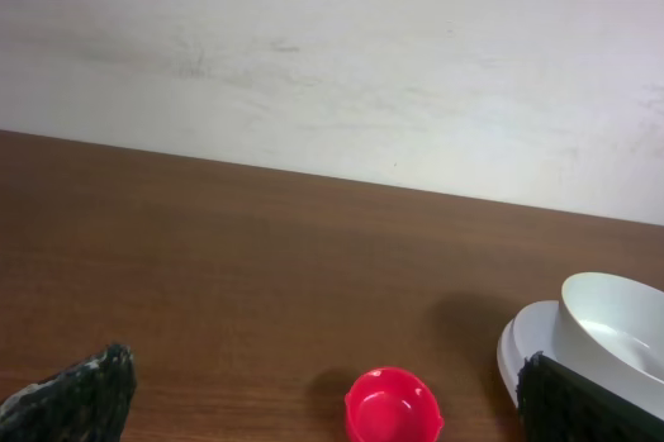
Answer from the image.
If the gripper swept sideways toward the red scoop near column 393, row 418, which of its sides, left or right, would the gripper reach first, as seen from the camera?

left

Scanning the gripper left-to-right across the camera view, does it line up with the red scoop near column 393, row 418 after or before crossing where it is now?

after

Of the two upright gridlines in a rule-of-thirds overlay, which one, right or left, is closer to the white bowl near column 635, row 341?

right

A hand reaching in from which edge of the photo is more likely to knock the white scale near column 526, row 340, left or right?

right

